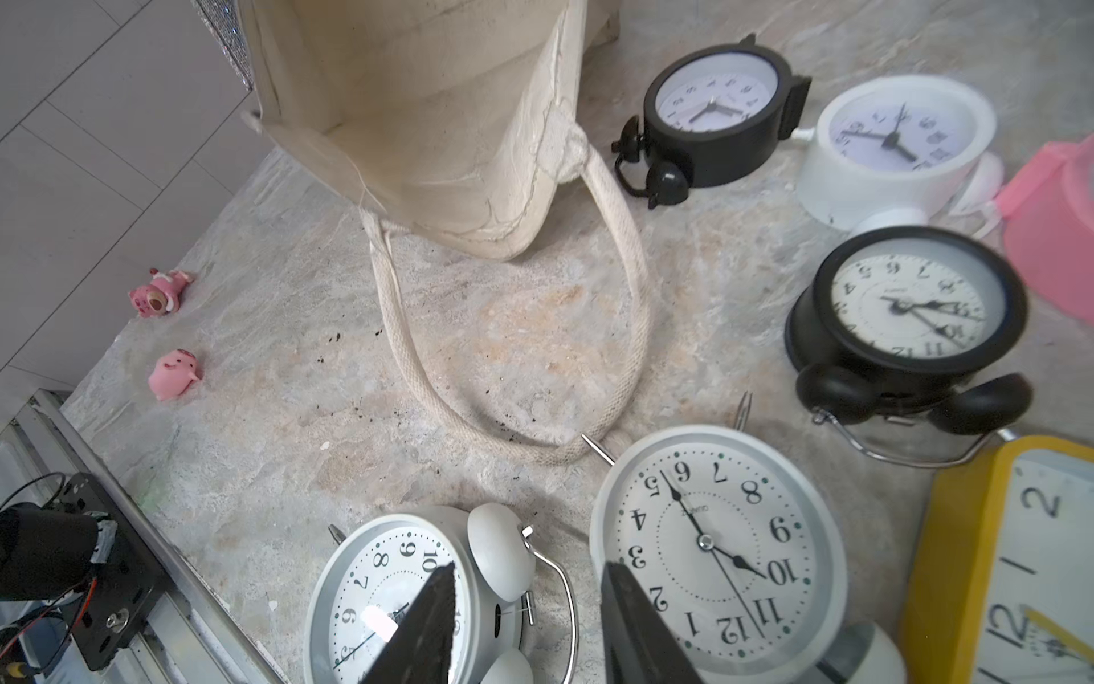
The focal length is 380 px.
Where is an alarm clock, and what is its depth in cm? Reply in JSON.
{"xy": [723, 103], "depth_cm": 29.5}
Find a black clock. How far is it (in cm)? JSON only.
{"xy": [909, 312], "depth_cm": 19.1}
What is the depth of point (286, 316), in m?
0.415
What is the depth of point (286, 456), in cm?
33.4
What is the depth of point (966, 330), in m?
0.182
